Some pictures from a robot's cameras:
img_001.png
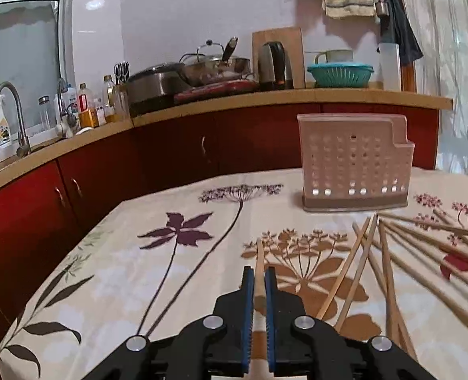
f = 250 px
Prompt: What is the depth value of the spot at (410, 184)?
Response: Looks like 16.0 in.

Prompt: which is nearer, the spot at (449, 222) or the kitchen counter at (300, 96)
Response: The spot at (449, 222) is in front.

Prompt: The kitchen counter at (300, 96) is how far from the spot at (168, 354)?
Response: Around 27.8 in, point to point.

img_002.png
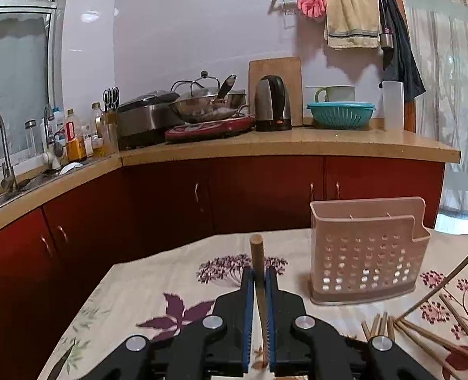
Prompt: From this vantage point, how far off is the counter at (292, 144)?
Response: Close to 25.1 in.

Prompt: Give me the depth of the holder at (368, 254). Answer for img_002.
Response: Approximately 11.2 in.

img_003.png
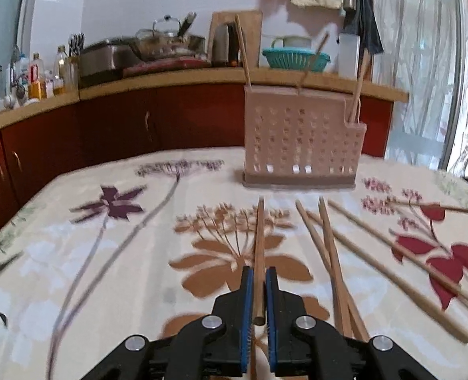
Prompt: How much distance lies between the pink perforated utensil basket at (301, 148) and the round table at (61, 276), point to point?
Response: About 13.4 in.

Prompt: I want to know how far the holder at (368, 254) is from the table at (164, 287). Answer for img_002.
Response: Estimated: 13.6 in.

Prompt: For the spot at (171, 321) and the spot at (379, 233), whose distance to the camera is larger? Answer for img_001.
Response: the spot at (379, 233)

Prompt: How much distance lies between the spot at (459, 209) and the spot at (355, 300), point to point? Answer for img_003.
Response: It comes to 13.5 in.

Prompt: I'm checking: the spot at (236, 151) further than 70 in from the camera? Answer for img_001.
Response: No.

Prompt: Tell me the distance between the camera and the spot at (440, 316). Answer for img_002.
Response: It's about 9.0 in away.

